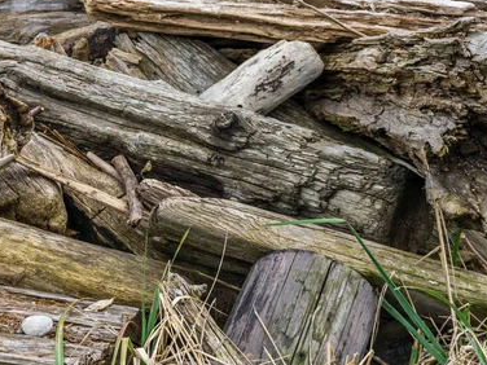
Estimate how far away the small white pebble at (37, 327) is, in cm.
226.2
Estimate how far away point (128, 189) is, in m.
3.00
